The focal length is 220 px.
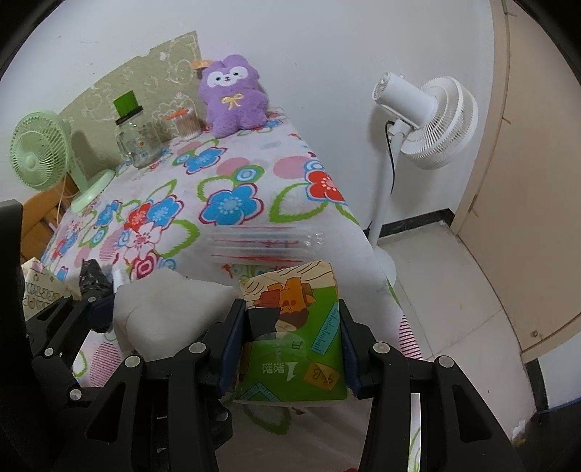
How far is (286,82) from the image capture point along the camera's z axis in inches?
18.58

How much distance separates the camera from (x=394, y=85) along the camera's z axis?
1.205 feet

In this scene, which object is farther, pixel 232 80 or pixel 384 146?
pixel 384 146

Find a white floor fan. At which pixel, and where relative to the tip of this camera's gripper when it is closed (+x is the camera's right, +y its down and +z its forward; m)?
[429, 123], offset (0.345, -0.344, 0.279)

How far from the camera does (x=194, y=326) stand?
11.2 centimetres

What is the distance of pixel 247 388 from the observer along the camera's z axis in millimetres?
85

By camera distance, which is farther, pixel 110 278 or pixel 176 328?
pixel 110 278

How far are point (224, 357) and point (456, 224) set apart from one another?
1.334 meters

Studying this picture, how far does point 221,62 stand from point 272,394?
1.985ft

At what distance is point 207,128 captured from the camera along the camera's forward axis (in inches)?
19.38

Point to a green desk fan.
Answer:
(40, 153)

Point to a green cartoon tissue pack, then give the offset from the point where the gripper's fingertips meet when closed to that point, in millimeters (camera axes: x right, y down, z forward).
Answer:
[294,341], offset (2, 5, -36)

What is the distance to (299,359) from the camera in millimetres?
87

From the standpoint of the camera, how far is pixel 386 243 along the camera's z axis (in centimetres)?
106.4

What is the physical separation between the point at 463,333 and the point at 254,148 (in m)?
1.050

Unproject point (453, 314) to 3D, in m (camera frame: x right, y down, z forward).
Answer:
(0.737, 0.296, 0.771)

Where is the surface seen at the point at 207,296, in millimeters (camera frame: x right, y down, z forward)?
(-49, 29, 126)

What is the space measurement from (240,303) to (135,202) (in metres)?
0.338

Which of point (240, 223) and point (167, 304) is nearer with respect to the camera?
point (167, 304)

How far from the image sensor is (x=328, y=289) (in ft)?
0.345
